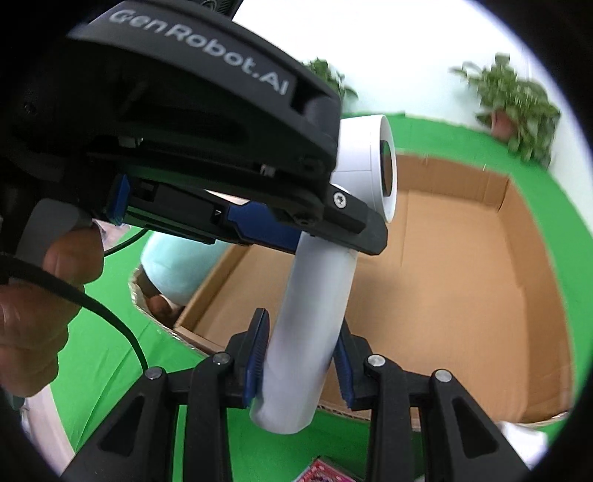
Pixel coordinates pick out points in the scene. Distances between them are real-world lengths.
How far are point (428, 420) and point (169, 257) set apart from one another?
0.674 feet

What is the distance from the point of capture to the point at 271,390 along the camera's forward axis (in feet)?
0.289

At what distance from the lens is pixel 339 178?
9.9 centimetres

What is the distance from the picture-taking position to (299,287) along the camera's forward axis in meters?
0.096

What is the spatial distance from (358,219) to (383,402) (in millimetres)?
64

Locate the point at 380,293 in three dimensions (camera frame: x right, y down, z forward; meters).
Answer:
(0.078, 0.036, 0.205)

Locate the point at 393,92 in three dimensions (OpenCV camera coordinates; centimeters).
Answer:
(39.5, -68.3, 70.9)

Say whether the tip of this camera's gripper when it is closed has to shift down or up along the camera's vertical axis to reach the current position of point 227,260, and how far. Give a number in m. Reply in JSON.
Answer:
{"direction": "up", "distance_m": 0.032}

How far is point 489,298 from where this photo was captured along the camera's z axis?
170 millimetres

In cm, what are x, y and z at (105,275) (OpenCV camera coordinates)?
(-39.4, 4.0, 33.7)

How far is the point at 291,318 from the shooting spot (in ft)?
0.311

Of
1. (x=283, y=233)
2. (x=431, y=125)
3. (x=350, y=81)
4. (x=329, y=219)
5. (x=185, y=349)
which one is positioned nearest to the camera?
(x=329, y=219)

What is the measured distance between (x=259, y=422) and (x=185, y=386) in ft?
0.140

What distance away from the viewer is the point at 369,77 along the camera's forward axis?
69.8 cm

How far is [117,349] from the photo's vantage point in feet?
0.692

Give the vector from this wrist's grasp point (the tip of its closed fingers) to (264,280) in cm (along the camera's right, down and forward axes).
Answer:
(-3.1, -1.4, 6.7)

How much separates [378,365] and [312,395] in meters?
0.037

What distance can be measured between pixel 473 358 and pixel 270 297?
0.188m

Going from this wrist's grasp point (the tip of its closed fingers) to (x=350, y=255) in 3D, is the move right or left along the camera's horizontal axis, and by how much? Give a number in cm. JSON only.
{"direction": "right", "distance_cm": 2.1}

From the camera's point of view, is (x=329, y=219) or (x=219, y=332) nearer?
(x=329, y=219)

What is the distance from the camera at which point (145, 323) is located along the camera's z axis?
237 mm

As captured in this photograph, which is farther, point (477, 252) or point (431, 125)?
point (431, 125)

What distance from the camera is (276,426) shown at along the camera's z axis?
0.083 meters

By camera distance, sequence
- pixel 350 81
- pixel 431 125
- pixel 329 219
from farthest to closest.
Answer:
1. pixel 350 81
2. pixel 431 125
3. pixel 329 219

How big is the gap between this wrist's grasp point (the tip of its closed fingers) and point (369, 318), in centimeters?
8.8

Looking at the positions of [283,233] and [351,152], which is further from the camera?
[283,233]

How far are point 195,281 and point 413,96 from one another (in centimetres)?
101.6
